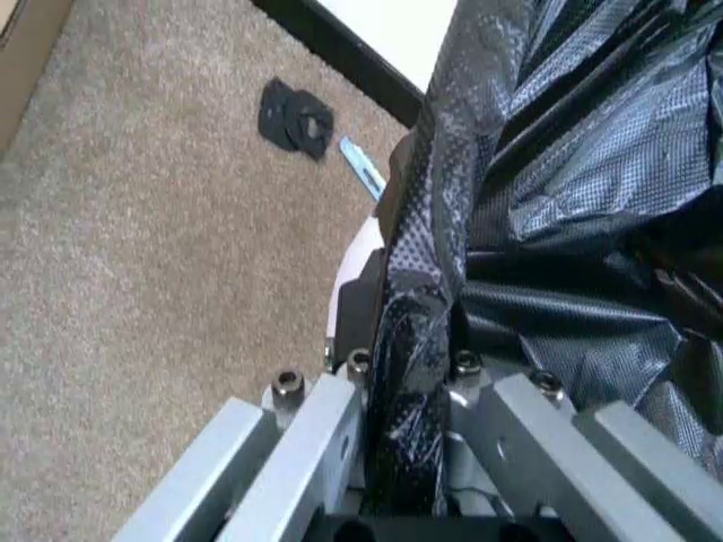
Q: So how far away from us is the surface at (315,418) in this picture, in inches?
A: 3.0 inches.
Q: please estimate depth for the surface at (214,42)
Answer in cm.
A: 39.8 centimetres.
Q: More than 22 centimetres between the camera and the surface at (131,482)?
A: Yes.
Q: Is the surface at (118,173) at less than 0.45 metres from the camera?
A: Yes.
